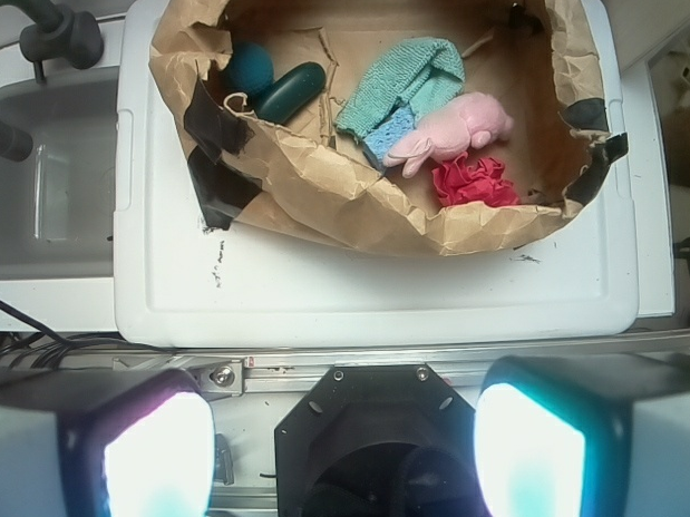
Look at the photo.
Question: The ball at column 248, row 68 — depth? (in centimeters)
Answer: 26.0 cm

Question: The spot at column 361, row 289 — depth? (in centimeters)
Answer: 27.9 cm

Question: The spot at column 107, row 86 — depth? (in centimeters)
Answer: 28.5 cm

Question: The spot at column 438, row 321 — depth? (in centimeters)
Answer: 27.9 cm

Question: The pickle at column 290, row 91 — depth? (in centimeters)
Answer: 26.7 cm

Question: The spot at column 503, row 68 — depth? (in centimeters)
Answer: 28.2 cm

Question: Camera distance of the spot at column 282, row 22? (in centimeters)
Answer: 28.5 cm

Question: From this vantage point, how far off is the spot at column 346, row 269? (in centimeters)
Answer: 27.9 cm

